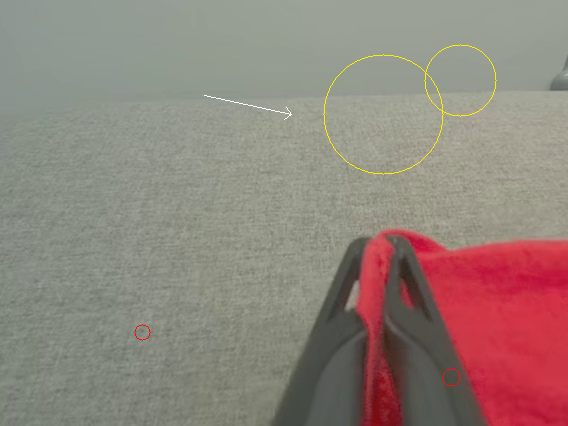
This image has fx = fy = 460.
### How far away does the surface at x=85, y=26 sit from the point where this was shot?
The camera depth at the surface at x=85, y=26 is 55.1 centimetres.

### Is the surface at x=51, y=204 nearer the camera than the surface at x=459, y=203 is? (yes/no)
No

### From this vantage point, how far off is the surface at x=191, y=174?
The estimated depth of the surface at x=191, y=174 from the camera is 21.7 centimetres.

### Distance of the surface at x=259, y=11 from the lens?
The depth of the surface at x=259, y=11 is 52.3 centimetres.

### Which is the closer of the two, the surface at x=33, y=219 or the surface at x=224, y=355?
Measured from the camera, the closer of the surface at x=33, y=219 and the surface at x=224, y=355 is the surface at x=224, y=355.

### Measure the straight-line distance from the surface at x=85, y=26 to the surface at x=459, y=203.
A straight line from the surface at x=85, y=26 to the surface at x=459, y=203 would be 51.0 centimetres long.

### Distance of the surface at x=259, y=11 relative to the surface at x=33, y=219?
The surface at x=33, y=219 and the surface at x=259, y=11 sit about 39.8 centimetres from each other.

